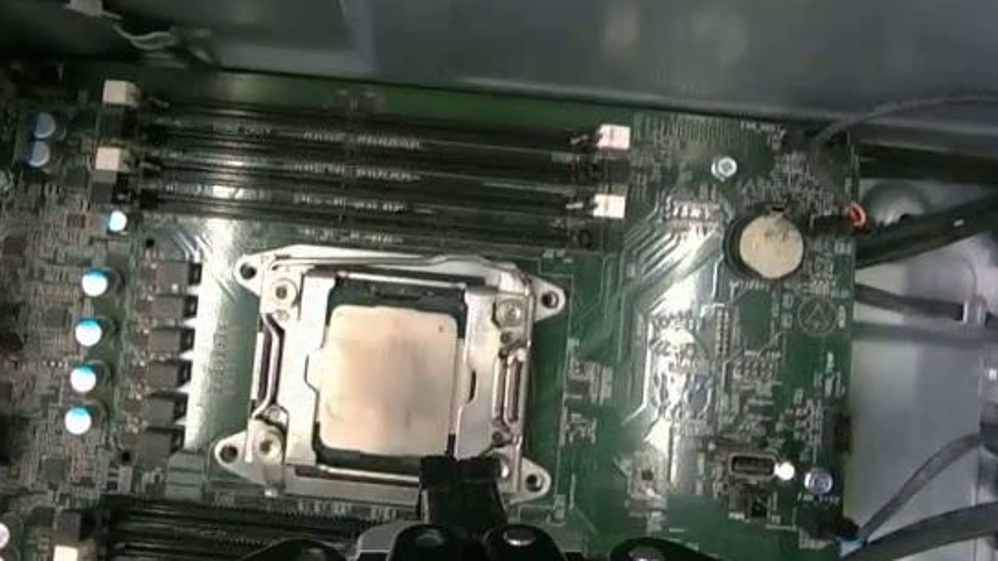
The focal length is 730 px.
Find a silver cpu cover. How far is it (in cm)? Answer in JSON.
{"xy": [392, 357], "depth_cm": 21.7}
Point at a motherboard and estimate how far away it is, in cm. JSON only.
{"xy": [201, 302], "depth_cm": 22.6}
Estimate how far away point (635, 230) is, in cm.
22.9
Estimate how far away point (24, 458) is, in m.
0.222
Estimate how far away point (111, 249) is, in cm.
22.8
